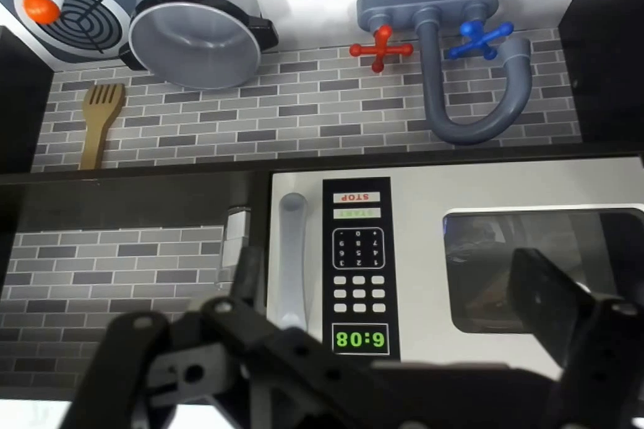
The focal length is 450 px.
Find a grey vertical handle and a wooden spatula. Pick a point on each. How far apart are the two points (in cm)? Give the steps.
Grey vertical handle: pixel (294, 201), depth ≈ 29.8 cm
Wooden spatula: pixel (104, 100), depth ≈ 52.3 cm
Offset in the image plane ≈ 25.4 cm
Depth offset = 52.3 - 29.8 = 22.5 cm
Straight-line distance = √(offset in the image plane² + depth offset²) = √(25.4² + 22.5²) = 33.9 cm
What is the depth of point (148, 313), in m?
0.109
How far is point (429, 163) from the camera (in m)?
0.314
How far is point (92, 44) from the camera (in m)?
0.511
